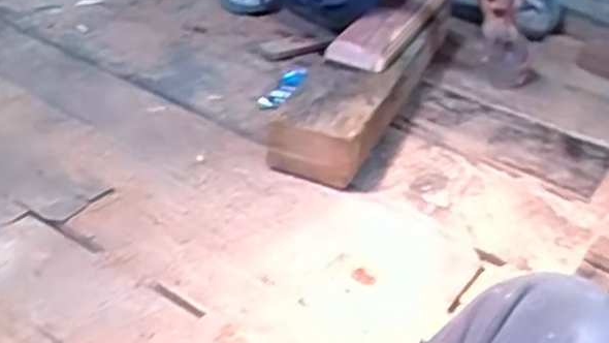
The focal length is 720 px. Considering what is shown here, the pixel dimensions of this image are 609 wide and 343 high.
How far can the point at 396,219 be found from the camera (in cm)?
106.3

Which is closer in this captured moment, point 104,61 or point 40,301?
point 40,301

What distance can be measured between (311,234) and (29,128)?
0.529 m

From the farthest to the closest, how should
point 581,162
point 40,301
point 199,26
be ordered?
1. point 199,26
2. point 581,162
3. point 40,301

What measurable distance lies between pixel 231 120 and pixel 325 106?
0.206 meters

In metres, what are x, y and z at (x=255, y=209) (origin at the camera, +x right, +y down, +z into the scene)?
(-0.073, 0.056, 1.074)

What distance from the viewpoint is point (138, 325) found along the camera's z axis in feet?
2.916

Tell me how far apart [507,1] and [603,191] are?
387 mm

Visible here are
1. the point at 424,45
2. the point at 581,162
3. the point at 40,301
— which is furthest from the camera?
the point at 424,45

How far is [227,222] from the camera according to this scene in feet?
3.446

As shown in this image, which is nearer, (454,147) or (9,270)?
(9,270)

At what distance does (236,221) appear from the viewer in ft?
3.441

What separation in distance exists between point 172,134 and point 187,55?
0.330m

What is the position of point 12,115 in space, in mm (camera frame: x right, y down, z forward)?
(-500, -96, 1244)

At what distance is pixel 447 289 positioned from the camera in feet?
3.119

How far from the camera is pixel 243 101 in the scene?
1.344 m

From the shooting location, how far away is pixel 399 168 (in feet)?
3.919

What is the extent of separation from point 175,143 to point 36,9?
642 mm

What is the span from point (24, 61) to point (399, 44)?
2.389 ft

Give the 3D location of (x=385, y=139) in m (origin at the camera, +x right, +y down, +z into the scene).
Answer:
(0.145, -0.056, 1.280)

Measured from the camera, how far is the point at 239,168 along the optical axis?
3.761 ft

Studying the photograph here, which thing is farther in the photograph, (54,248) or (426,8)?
(426,8)

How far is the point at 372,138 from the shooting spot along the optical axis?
3.833 feet
